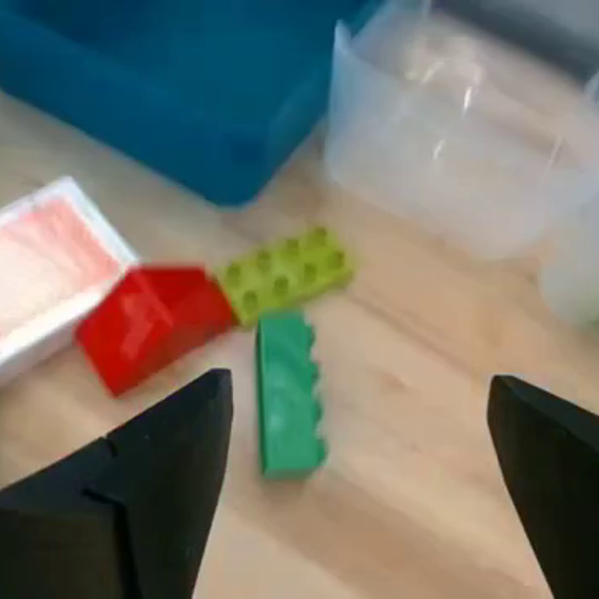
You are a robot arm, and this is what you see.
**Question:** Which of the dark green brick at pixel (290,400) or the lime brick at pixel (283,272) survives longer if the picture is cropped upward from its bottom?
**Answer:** the lime brick

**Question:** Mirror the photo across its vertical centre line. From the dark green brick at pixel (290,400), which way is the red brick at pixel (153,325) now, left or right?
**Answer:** right

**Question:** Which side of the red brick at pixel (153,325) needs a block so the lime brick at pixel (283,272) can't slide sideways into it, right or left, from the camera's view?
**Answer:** right

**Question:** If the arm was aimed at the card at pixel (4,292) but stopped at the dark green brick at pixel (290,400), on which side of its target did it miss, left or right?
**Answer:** right

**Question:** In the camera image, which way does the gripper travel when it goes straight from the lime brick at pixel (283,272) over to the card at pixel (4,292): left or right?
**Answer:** left

